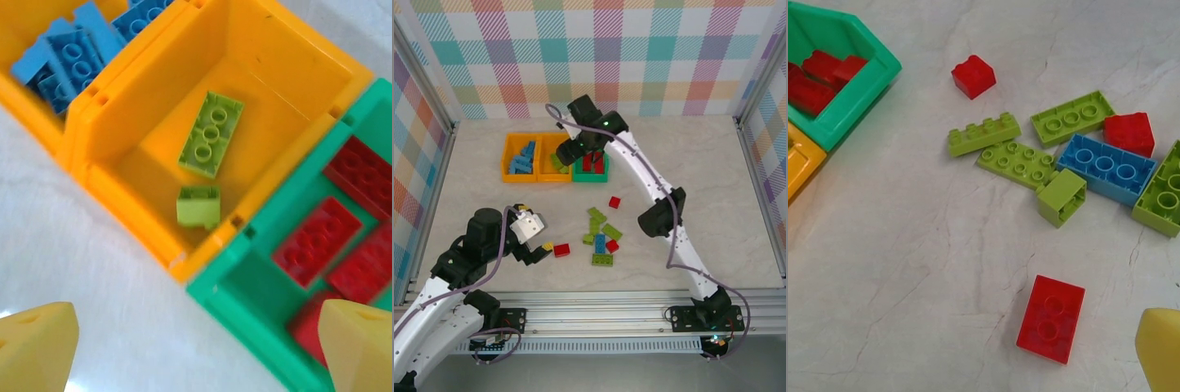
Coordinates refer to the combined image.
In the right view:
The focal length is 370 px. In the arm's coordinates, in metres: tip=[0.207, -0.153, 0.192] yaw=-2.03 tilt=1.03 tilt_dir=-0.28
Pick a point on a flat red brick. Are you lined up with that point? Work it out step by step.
Flat red brick: at (1051, 319)
Going straight down, the gripper lands at: (1027, 382)
Gap right in the picture ≈ 0.020 m
Gap up in the picture ≈ 0.033 m
Picture right, in the arm's axes = (cos(yaw), sin(yaw)) = (cos(-2.03), sin(-2.03)) = (-0.443, -0.896)
Picture up, in the arm's axes = (-sin(yaw), cos(yaw)) = (0.896, -0.443)
Move = gap right × picture right + gap up × picture up = 0.020 × (-0.443, -0.896) + 0.033 × (0.896, -0.443) = (0.021, -0.033) m
Target = tip + move = (0.207, -0.153) + (0.021, -0.033) = (0.228, -0.186) m
Length of the move = √(0.021² + (-0.033)²) = 0.039 m
Lined up (within 0.02 m)? 0.039 ≥ 0.02, so no
